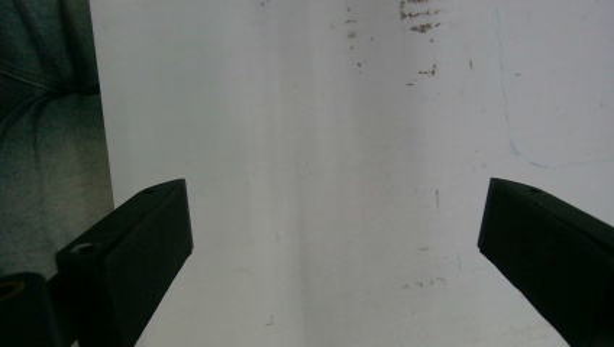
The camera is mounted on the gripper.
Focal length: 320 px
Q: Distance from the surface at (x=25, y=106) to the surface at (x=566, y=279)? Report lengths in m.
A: Roughly 0.442 meters.
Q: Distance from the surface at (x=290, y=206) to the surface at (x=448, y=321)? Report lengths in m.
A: Roughly 0.155 meters.
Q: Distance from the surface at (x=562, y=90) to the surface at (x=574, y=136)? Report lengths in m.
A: Roughly 0.038 meters.
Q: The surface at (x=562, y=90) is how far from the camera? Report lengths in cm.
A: Depth: 24.8 centimeters.
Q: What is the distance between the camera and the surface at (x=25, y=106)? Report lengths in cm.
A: Looks like 32.4 centimeters.
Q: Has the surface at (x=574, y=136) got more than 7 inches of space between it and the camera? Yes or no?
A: yes
